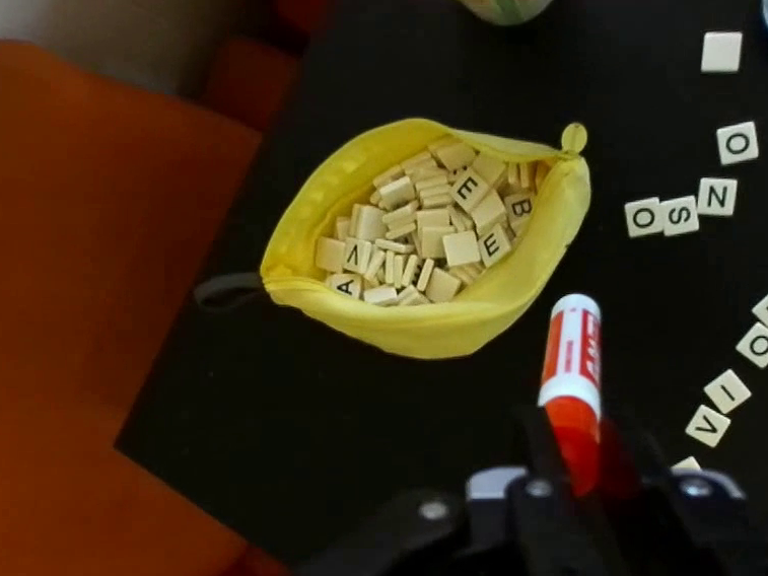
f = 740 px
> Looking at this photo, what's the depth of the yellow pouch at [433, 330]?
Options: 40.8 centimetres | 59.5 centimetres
40.8 centimetres
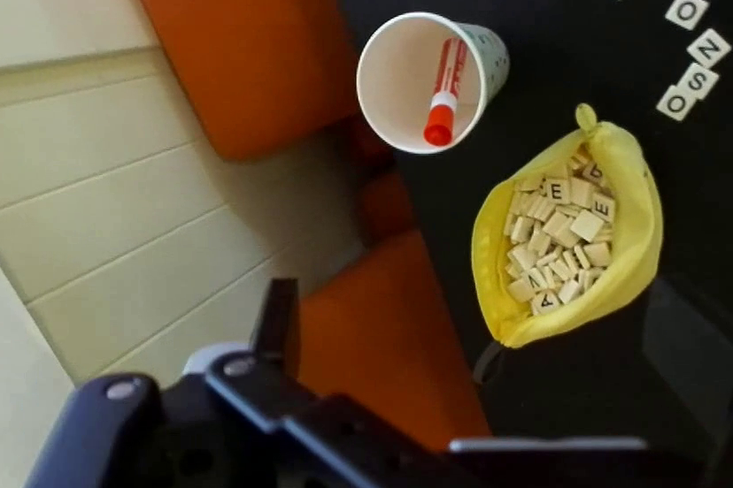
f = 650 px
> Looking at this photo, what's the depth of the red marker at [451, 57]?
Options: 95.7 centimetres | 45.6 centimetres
45.6 centimetres
